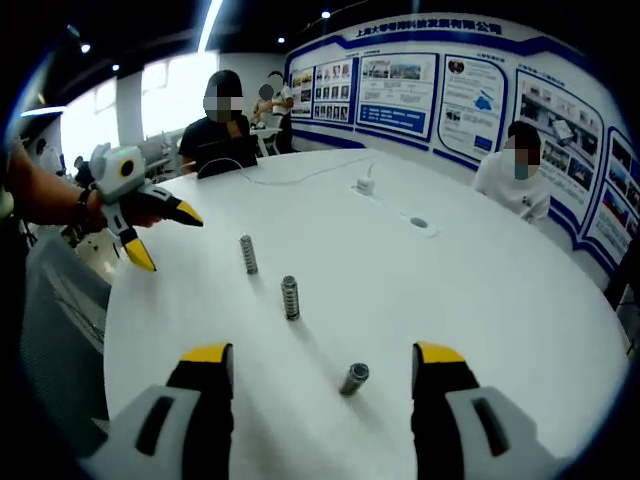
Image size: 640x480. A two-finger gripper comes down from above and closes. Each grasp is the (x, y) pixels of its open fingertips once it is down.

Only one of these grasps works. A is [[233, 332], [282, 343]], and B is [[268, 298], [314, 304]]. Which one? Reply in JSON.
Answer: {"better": "B", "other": "misses"}

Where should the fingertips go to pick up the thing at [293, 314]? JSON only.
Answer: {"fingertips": [[266, 297], [316, 303]]}

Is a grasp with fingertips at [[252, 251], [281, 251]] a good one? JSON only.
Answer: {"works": false, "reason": "finger_hits_object"}

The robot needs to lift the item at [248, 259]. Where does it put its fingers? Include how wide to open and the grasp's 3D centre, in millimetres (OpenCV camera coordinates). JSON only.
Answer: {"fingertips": [[235, 250], [263, 264]], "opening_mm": 53, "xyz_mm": [-98, 14, 261]}

